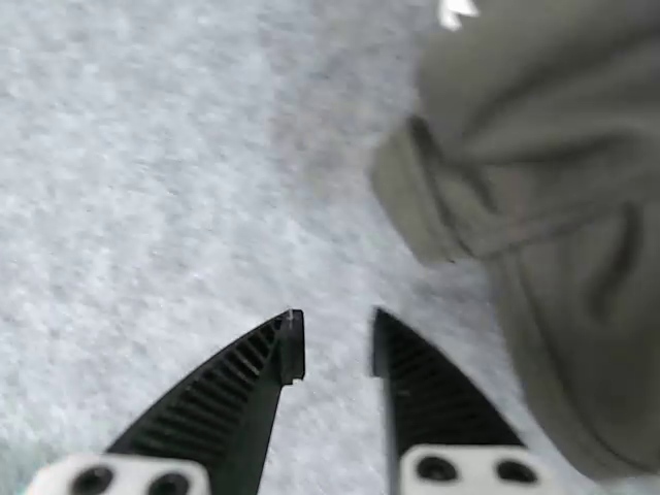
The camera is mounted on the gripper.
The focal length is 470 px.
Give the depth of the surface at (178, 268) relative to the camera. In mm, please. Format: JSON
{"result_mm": 167}
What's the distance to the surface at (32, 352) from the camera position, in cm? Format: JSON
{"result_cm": 18.4}
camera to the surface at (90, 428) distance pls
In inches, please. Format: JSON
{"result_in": 7.3}
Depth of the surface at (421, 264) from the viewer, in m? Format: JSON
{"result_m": 0.154}
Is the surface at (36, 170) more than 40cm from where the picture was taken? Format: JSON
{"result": false}
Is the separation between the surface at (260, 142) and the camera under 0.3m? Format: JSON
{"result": true}
